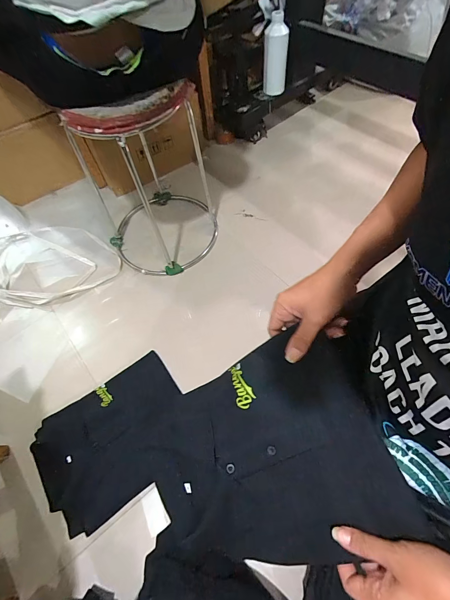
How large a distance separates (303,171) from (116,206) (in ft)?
2.47

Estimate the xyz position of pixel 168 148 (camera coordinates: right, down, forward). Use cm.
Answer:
(-21.7, -58.0, 113.2)

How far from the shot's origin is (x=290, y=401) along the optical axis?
0.41 metres

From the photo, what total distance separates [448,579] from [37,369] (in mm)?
906

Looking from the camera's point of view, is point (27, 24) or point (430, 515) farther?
point (27, 24)

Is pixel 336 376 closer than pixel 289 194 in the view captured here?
Yes

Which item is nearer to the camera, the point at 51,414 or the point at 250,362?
the point at 250,362

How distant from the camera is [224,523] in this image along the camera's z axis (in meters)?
0.43

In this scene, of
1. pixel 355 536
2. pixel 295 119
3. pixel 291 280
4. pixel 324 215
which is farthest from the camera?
pixel 295 119

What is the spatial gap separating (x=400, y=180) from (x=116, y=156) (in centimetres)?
92.4

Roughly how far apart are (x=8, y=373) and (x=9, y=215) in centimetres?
58.3

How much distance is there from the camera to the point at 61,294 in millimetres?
908

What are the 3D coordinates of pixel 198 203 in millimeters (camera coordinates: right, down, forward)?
(-100, -361, 1102)

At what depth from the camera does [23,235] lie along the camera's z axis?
1.00 m

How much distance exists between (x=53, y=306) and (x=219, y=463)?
0.73 meters

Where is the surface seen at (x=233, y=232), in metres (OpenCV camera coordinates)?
(0.029, -0.232, 1.008)

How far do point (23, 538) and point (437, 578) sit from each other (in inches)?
30.33

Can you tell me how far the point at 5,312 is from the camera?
88.9cm

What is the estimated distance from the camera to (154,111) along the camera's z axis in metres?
0.57

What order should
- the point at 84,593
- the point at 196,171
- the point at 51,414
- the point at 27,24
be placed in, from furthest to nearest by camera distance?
1. the point at 196,171
2. the point at 51,414
3. the point at 84,593
4. the point at 27,24

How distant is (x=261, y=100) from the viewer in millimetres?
1149

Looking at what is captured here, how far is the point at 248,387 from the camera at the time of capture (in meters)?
0.43

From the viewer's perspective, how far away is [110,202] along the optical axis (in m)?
1.08
